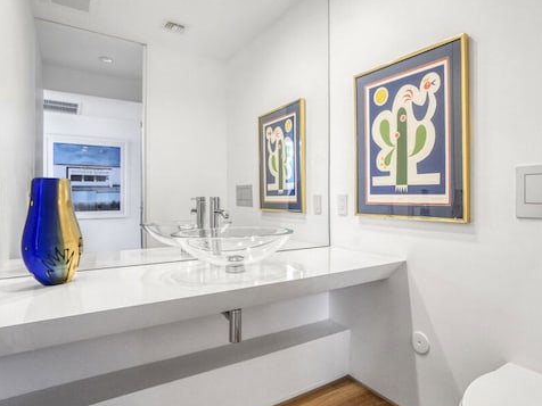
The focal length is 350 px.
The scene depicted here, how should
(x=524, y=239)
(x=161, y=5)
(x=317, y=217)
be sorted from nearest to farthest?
1. (x=524, y=239)
2. (x=161, y=5)
3. (x=317, y=217)

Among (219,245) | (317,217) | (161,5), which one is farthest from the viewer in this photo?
(317,217)

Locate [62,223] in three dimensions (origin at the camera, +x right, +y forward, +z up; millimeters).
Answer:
(-655, 1193, -65)

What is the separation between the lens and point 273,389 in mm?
1633

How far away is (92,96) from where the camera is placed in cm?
146

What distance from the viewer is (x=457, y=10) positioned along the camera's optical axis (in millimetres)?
1285

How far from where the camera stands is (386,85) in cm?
157

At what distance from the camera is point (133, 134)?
155 centimetres

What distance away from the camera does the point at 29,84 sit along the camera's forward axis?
140 cm

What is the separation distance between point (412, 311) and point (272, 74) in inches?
55.7

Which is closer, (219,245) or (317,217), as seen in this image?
(219,245)

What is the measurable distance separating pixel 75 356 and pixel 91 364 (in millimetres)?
67

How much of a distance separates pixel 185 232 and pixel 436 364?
119cm

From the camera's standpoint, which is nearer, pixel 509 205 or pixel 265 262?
pixel 509 205

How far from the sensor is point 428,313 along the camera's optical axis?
4.69ft

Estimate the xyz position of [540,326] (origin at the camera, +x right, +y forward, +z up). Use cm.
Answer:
(87, 105, -40)

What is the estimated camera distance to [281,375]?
1.66 meters

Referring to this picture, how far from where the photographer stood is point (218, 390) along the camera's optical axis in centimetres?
149

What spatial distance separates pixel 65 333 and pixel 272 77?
5.03 ft

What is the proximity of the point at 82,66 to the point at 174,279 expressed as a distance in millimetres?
912

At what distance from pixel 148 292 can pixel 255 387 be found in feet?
2.56

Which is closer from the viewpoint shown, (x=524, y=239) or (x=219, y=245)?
(x=524, y=239)

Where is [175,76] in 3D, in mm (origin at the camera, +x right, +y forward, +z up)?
(-430, 1677, 582)
